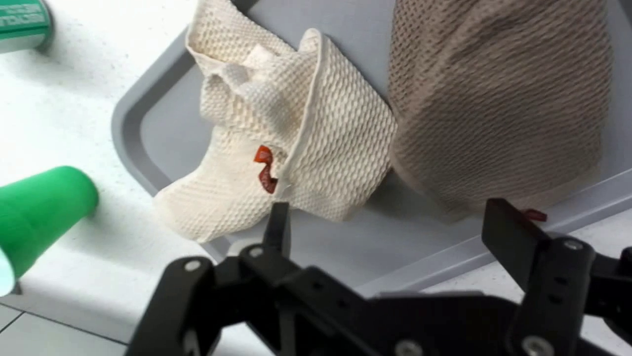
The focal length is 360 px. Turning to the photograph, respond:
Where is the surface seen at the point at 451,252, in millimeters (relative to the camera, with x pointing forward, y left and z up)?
(330, -121, -72)

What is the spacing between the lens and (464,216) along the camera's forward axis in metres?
0.307

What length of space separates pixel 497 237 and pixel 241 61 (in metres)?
0.218

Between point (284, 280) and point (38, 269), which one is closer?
point (284, 280)

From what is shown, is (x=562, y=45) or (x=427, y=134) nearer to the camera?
(x=562, y=45)

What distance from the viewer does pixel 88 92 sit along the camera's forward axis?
34.2cm

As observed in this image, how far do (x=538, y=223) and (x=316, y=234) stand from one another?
0.636ft

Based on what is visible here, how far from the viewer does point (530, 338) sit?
7.1cm

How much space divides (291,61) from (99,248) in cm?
36.3

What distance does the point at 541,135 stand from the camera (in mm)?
221

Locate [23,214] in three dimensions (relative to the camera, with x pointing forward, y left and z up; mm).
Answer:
(322, 264, -37)

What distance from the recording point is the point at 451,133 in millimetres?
226

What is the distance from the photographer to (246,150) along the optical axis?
280 mm

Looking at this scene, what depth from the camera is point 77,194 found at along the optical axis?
0.375m

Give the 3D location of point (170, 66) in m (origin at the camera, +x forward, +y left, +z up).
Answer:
(0.295, 0.122, 0.087)

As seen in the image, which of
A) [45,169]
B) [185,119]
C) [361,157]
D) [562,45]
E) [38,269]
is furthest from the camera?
[38,269]

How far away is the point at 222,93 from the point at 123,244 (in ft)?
0.962

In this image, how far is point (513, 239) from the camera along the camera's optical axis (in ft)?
0.435

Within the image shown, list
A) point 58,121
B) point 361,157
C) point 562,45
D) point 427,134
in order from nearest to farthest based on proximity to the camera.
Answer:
1. point 562,45
2. point 427,134
3. point 361,157
4. point 58,121

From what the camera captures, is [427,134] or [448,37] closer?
[448,37]

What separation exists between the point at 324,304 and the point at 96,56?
341 mm

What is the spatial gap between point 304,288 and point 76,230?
0.453 meters

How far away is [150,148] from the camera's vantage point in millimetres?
351
